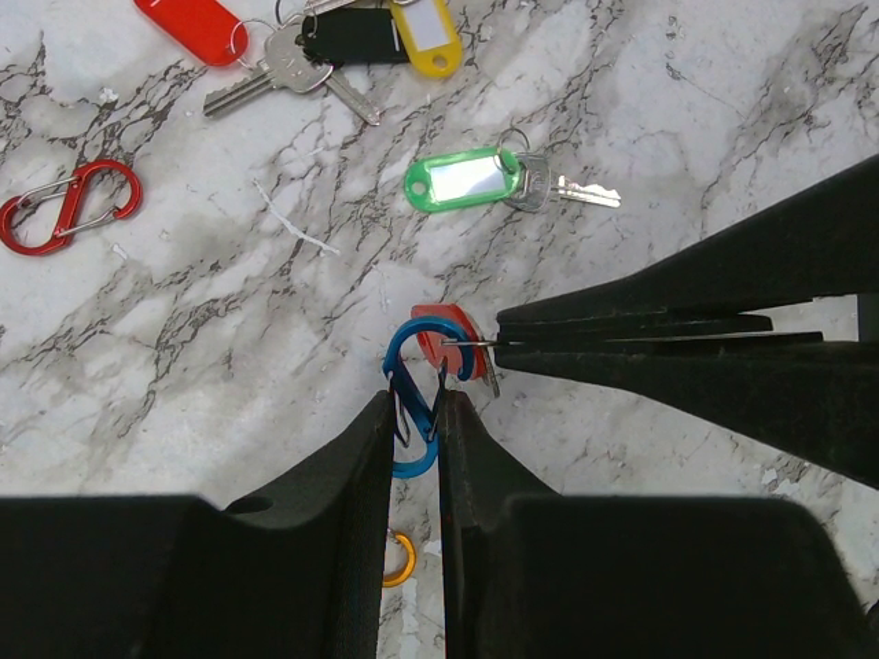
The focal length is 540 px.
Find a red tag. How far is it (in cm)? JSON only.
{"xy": [434, 350], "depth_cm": 14.9}
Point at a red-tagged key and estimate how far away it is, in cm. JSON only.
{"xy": [202, 26], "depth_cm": 20.3}
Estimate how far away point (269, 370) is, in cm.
20.9
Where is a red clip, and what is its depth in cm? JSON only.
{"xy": [62, 236], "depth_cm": 19.2}
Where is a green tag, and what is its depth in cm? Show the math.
Location: (484, 175)
Opposite edges: (406, 190), (520, 169)
Apparent span = sqrt((520 - 406)^2 + (190 - 169)^2) = 116 px
Actual span: about 4.9 cm
Depth = focal length * actual span / apparent span = 540 * 4.9 / 116 = 22.8 cm
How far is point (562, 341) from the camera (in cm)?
11.2
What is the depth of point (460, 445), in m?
0.101
